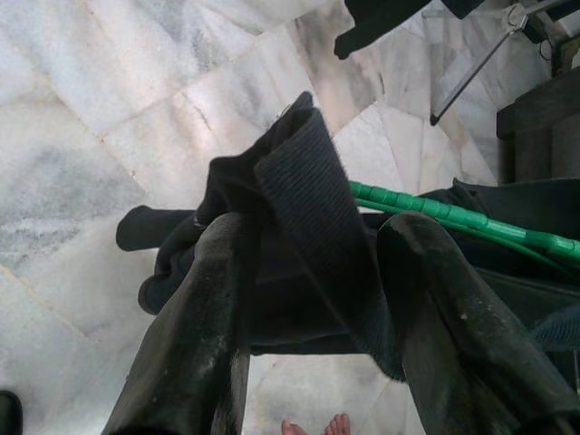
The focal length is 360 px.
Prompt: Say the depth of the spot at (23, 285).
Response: 0.560m

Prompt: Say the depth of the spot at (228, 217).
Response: 0.087m

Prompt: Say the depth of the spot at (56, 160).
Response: 0.599m

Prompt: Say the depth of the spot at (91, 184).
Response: 0.624m

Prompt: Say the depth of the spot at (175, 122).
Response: 0.721m

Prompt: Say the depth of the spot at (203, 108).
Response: 0.759m

